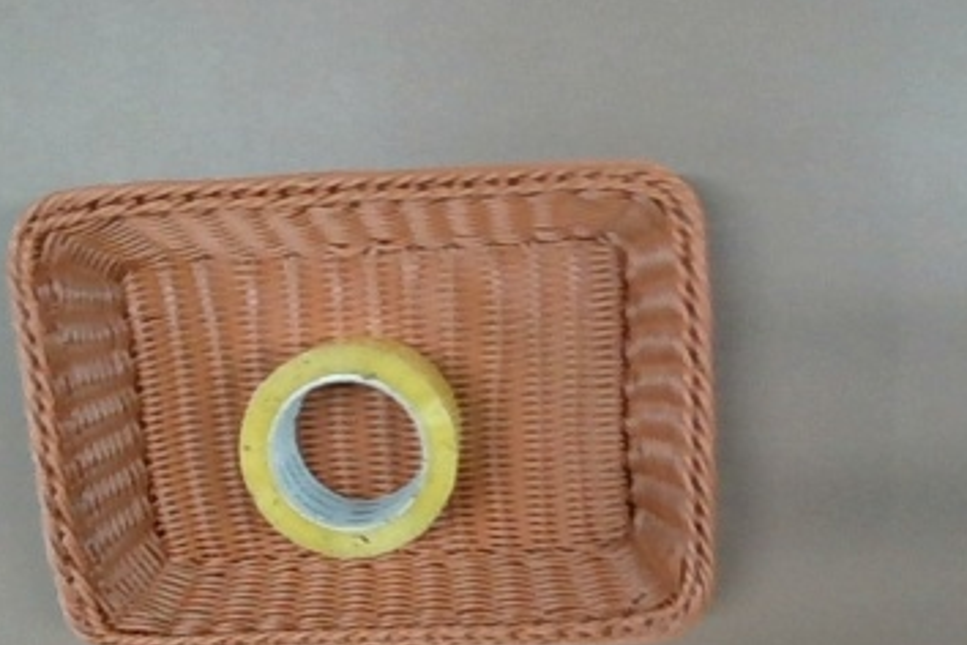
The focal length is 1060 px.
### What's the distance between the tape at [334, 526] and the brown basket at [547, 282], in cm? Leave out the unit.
17.3

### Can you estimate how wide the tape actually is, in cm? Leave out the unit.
11.1

